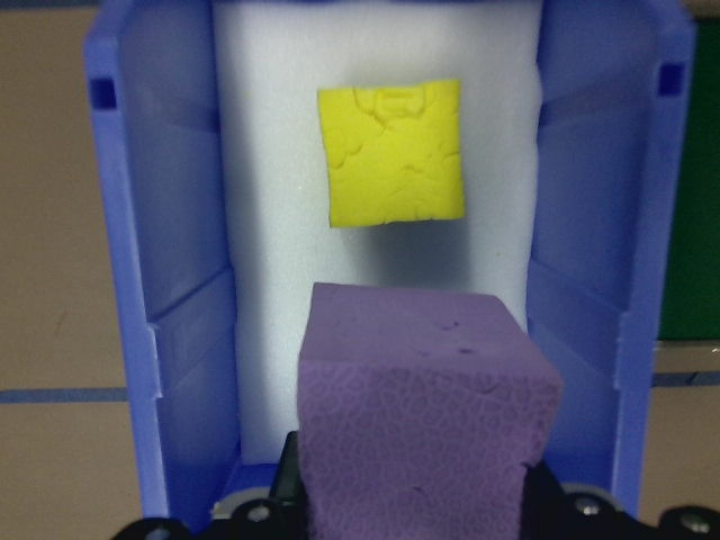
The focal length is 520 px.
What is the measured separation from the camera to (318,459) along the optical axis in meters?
0.125

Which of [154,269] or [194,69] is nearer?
[154,269]

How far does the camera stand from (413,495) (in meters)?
0.118

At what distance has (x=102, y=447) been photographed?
0.359 metres

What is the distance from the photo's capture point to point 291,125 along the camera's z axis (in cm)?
27.9

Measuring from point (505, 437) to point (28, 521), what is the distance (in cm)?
40.2

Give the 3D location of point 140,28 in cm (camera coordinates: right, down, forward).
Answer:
(-8.2, -8.8, 19.0)

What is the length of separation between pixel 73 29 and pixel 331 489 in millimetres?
309

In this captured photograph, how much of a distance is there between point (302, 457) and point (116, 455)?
30.2cm

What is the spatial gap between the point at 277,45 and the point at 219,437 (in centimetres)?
21.0

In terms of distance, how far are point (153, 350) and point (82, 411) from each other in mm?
200

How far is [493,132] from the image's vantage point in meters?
0.279

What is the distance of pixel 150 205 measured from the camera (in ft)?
0.656

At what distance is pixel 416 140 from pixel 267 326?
5.61 inches

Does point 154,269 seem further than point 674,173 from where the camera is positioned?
Yes

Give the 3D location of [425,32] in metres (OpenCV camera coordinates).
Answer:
(0.032, -0.123, 0.269)

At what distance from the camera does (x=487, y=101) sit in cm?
27.6

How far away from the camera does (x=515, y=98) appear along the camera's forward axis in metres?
0.275

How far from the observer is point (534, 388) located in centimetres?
11.1

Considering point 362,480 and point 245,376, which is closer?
point 362,480

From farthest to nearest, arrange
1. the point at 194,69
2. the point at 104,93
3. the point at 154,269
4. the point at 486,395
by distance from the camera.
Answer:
the point at 194,69 > the point at 154,269 > the point at 104,93 > the point at 486,395

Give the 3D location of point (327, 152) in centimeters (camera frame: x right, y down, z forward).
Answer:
(-1.6, -5.1, 22.5)

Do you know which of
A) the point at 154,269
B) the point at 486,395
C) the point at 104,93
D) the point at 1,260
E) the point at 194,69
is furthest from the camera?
the point at 1,260
